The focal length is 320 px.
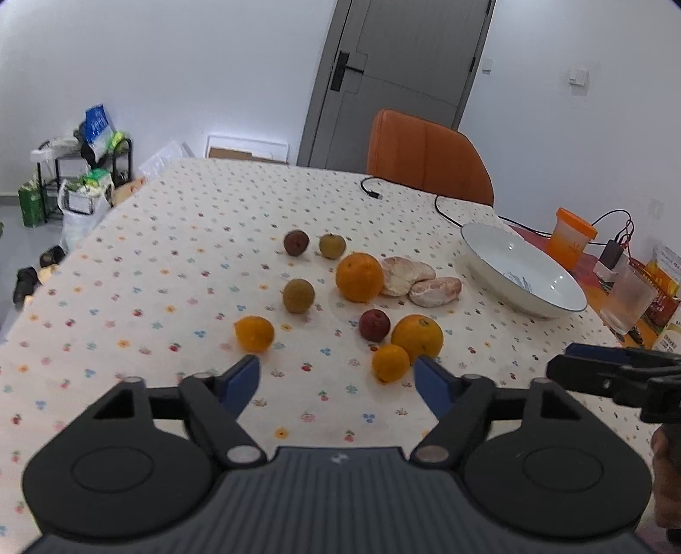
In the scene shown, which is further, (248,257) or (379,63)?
(379,63)

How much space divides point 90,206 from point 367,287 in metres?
1.60

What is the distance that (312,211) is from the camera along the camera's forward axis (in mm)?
427

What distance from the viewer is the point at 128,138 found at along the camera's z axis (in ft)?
4.68

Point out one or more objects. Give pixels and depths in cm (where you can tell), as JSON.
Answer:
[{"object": "clear cup", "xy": [630, 298]}, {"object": "orange-lidded jar", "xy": [571, 242], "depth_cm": 52.5}, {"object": "white bowl", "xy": [554, 305]}, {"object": "black cable", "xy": [448, 219]}, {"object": "red fruit", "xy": [373, 325], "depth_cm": 23.8}, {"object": "orange chair", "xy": [427, 158], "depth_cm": 82.5}]

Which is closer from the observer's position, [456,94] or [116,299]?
[116,299]

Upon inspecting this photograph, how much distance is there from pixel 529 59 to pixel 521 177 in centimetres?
63.5

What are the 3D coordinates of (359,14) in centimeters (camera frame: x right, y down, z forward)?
(10.1, -140.5, 129.7)

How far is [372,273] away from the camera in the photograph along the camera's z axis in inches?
10.58

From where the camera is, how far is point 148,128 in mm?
1452

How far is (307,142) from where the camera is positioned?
1.69m

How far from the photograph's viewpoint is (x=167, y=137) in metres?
1.51

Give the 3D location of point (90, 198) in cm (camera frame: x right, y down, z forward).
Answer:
(-121.6, -39.0, 118.2)

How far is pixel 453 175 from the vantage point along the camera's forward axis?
858mm

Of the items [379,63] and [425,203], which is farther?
[379,63]

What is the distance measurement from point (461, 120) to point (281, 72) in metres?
1.10

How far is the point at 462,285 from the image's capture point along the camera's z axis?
321 mm

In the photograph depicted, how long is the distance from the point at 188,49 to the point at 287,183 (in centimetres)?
149.1
